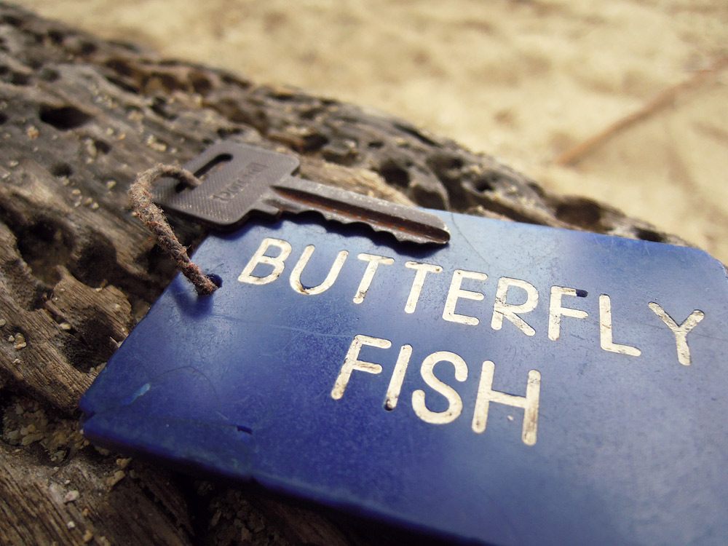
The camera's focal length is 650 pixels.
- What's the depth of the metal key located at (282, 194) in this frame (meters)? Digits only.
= 0.115
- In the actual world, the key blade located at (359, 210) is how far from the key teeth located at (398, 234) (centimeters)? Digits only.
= 0.9
